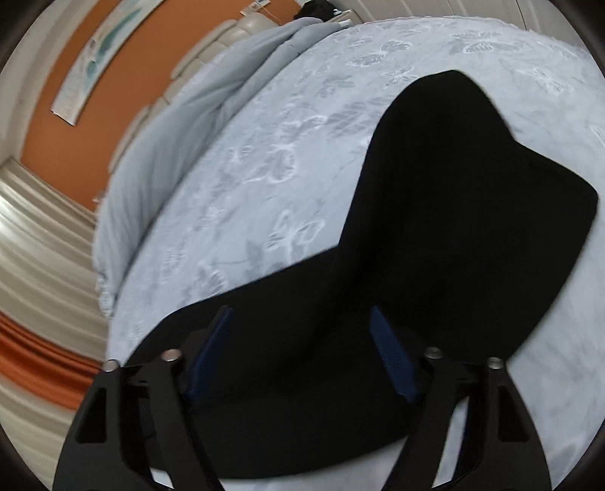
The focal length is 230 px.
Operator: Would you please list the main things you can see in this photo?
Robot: I can see a black cloth, a bed with a pale patterned cover, a grey bundled cover, curtains, an orange wall with a picture on it, and the gripper's fingers.
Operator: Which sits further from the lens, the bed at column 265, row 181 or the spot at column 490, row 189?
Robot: bed at column 265, row 181
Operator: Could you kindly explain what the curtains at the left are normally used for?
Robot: They are normally used to cover a window for privacy and to block out light.
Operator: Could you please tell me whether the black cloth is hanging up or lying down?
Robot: Lying down, loosely spread out
